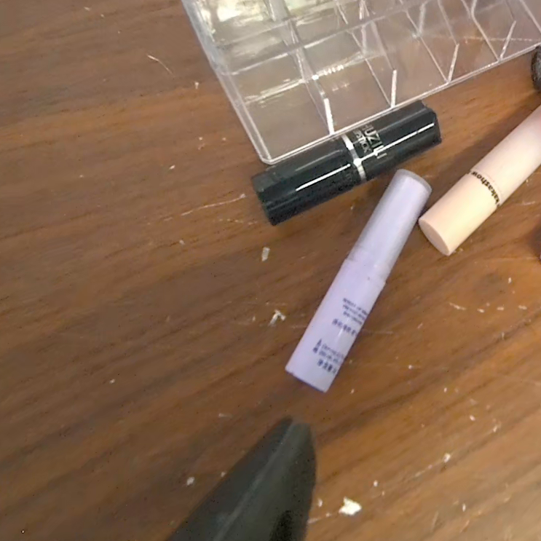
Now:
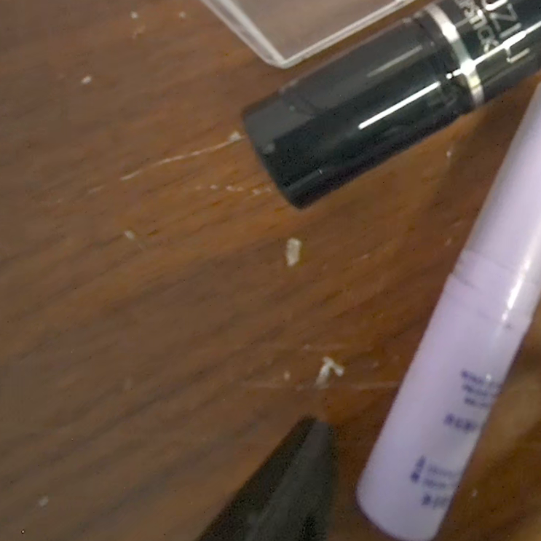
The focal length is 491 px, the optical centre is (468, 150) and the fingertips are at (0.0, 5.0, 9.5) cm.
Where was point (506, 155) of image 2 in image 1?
[378, 203]
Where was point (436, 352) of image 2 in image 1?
[333, 293]
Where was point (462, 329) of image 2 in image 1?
[347, 280]
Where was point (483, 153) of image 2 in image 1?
[368, 206]
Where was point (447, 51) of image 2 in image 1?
[348, 154]
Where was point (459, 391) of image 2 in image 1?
[341, 308]
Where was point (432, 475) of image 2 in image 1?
[324, 349]
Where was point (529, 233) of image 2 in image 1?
[386, 238]
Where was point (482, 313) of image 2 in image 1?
[358, 272]
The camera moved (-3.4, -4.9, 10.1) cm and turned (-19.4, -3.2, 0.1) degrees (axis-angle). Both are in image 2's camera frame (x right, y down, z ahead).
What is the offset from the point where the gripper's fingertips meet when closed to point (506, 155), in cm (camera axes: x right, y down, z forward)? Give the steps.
Match in image 1: (378, 203)
Lens distortion: small
With the camera's turn undone = (378, 203) rotated by (19.4, 3.2, -0.1) degrees = (405, 35)
Shift in y = 35 - 155 = -120 px
Pixels from centre = 35 - 150 = -115 px
Depth = (focal length × move down - pixels from centre × move ahead) / shift = (491 × (-4.9) - (-115) × 10.1) / (-120) = (-2405.9 - (-1161.5)) / (-120) = -1244.4 / (-120) = 10.4 cm
Right of the camera = (x - centre x) × depth / focal length = (506 - 468) × 10.4 / 491 = 0.8 cm
Down from the camera = (y - centre y) × depth / focal length = (155 - 150) × 10.4 / 491 = 0.1 cm
From the fingertips = (right, down, depth) - fingertips = (0.8, 0.1, 10.4) - (0.0, 5.0, 9.5) = (0.8, -4.9, 0.9) cm
Between the fingers? no
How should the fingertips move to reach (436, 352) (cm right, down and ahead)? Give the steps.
Match in image 1: (333, 293)
Lens distortion: small
With the camera's turn undone = (333, 293) rotated by (19.4, 3.2, -0.1) degrees = (367, 122)
Shift in y = 122 - 352 = -230 px
Pixels from centre = 122 - 150 = -28 px
Depth = (focal length × move down - pixels from centre × move ahead) / shift = (491 × (-4.9) - (-28) × 10.1) / (-230) = (-2405.9 - (-282.8)) / (-230) = -2123.1 / (-230) = 9.2 cm
Right of the camera ≈ -0.6 cm
Down from the camera ≈ 3.5 cm
From the fingertips = (right, down, depth) - fingertips = (-0.6, 3.5, 9.2) - (0.0, 5.0, 9.5) = (-0.6, -1.5, -0.3) cm
Between the fingers? maybe
